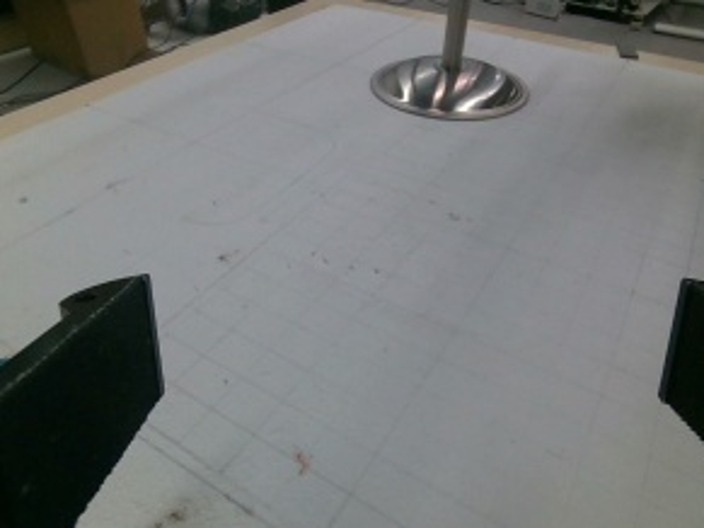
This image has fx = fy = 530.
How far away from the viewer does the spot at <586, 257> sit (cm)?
31.2 centimeters

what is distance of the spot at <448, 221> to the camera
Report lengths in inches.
13.3 inches

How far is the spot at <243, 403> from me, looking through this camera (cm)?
23.1 centimeters

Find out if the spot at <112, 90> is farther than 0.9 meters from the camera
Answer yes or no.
no

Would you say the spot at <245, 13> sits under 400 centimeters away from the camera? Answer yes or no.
yes

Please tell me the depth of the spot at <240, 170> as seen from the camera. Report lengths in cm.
38.6 centimeters

